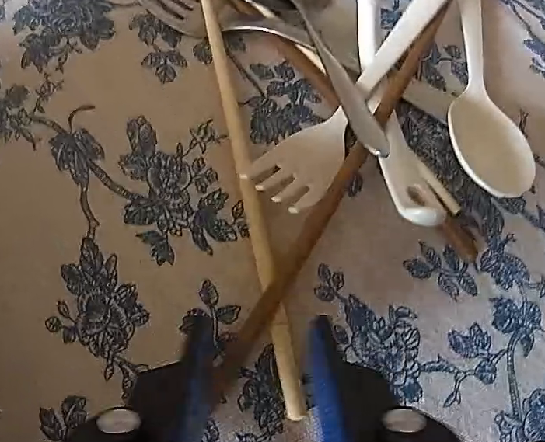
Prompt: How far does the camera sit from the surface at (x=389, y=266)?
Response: 15 centimeters

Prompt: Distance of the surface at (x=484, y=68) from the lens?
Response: 19 centimeters

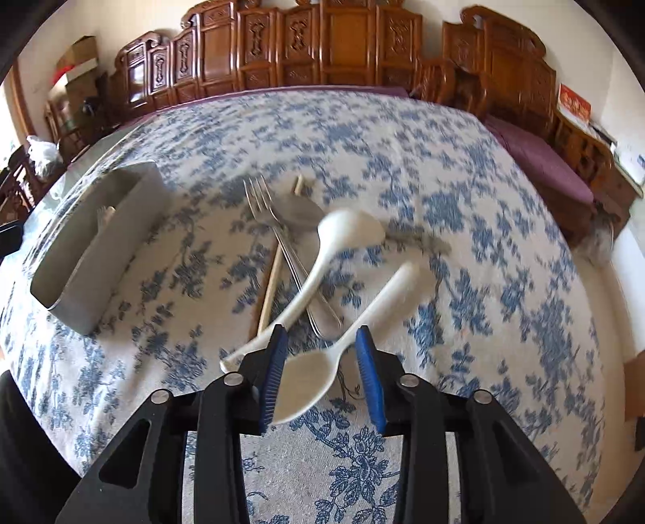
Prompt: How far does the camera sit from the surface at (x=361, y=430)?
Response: 13 centimeters

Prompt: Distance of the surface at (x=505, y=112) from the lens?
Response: 80 centimeters

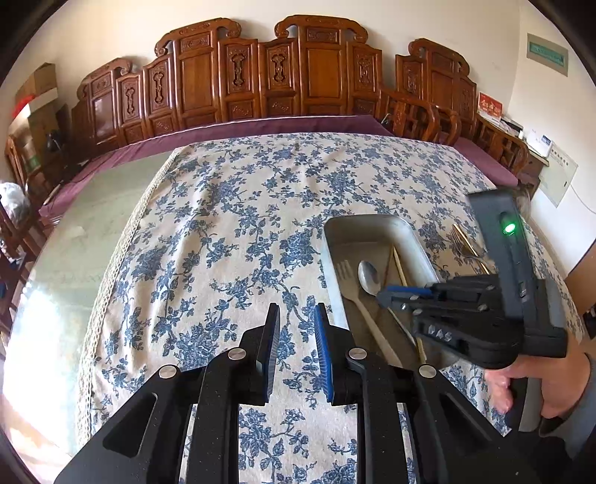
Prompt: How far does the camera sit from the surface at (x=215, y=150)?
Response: 55 centimeters

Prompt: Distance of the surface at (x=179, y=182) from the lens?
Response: 45 centimeters

